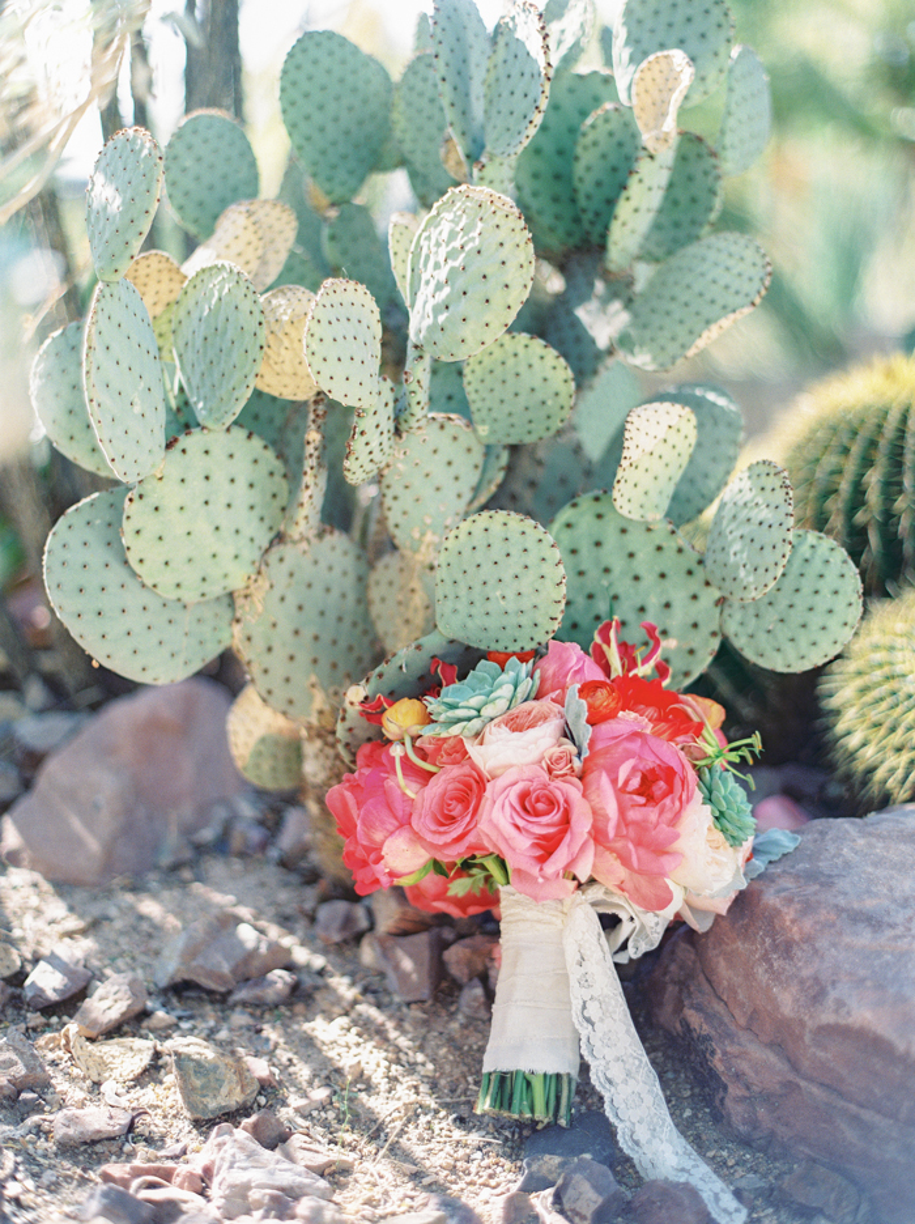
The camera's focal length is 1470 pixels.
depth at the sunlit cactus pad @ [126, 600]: 109 centimeters.
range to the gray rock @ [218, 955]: 111 centimeters.
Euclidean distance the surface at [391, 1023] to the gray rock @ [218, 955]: 14 centimeters.
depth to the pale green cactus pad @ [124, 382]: 100 centimeters.
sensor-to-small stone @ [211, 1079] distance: 98 centimeters.
